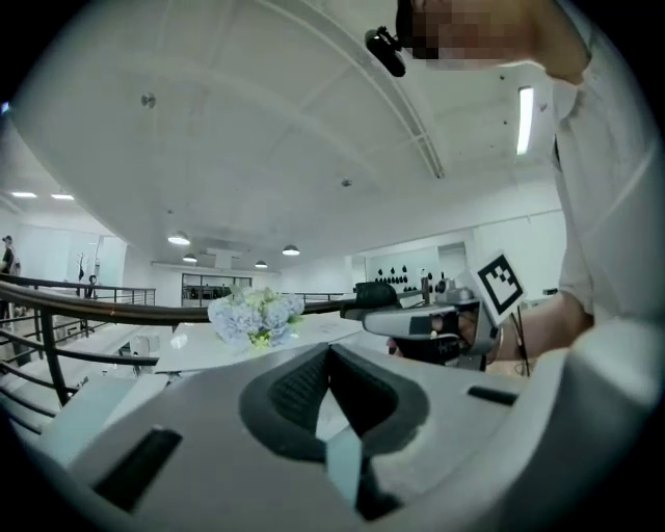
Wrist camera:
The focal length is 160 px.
the spot at pixel 236,192 camera distance: 330 centimeters.
the spot at pixel 365,337 depth: 31 centimeters.
the spot at pixel 364,220 depth value: 438 centimeters.
dist the spot at pixel 364,220 to the spot at pixel 263,181: 284 centimeters.
distance camera to the spot at pixel 347,207: 458 centimeters.
the spot at pixel 233,180 observed depth: 289 centimeters.
